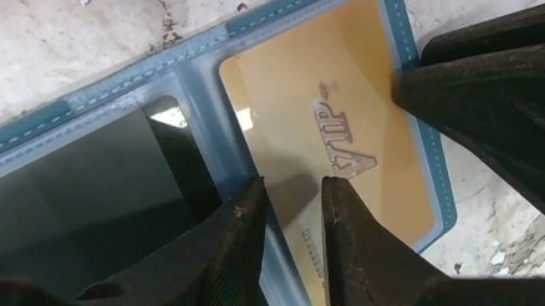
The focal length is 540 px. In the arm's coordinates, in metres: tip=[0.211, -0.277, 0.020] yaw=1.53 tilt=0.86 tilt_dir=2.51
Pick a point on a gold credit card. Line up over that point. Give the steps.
Gold credit card: pixel (324, 123)
Going straight down, the gripper lands at: (278, 180)
Offset right in the image ≈ 0.015 m
Offset up in the image ≈ 0.015 m
Image right, in the arm's axes = (cos(yaw), sin(yaw)) = (cos(1.53), sin(1.53)) = (0.041, 0.999)
Image up, in the arm's axes = (-sin(yaw), cos(yaw)) = (-0.999, 0.041)
Move = offset right × image right + offset up × image up = 0.015 × (0.041, 0.999) + 0.015 × (-0.999, 0.041) = (-0.014, 0.016) m
Target = tip + move = (0.211, -0.277) + (-0.014, 0.016) = (0.197, -0.261) m
Distance to move = √((-0.014)² + 0.016²) = 0.021 m
Already lined up (within 0.02 m)? 0.021 ≥ 0.02, so no
